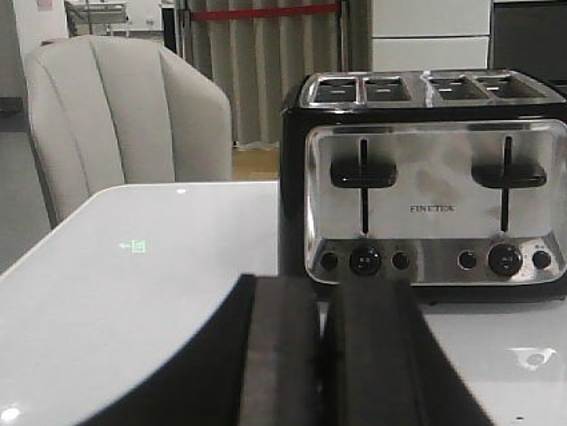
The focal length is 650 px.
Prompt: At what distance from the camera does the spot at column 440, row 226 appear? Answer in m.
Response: I'd say 0.543 m.

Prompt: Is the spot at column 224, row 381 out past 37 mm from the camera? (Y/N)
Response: Y

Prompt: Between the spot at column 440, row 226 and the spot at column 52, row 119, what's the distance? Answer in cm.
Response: Looks like 108.4 cm.

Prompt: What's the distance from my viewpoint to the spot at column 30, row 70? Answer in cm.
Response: I'd say 143.0 cm.

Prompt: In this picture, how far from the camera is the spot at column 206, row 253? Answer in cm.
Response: Its depth is about 71.4 cm.

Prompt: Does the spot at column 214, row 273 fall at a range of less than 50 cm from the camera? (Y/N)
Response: N

